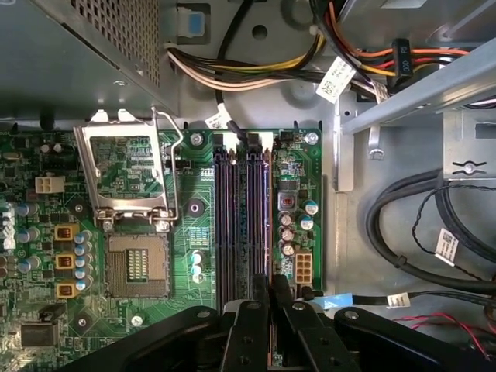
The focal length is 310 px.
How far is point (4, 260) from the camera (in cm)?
19.7
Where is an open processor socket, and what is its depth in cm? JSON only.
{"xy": [138, 267], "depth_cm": 19.6}
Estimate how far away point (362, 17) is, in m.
0.146
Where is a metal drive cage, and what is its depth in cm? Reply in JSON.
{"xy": [434, 86], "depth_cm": 9.5}
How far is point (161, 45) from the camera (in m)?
0.165
